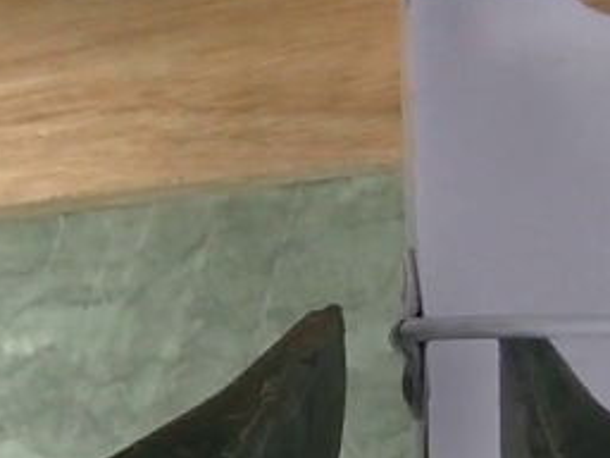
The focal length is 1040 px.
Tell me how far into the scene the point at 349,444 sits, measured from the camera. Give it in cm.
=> 23.4 cm.
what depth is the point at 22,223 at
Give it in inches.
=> 9.9 in.
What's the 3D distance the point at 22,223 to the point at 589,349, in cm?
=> 13.4 cm.
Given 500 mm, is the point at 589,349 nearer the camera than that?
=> Yes.
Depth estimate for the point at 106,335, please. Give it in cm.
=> 24.5 cm.
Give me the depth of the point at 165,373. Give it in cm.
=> 24.2 cm.
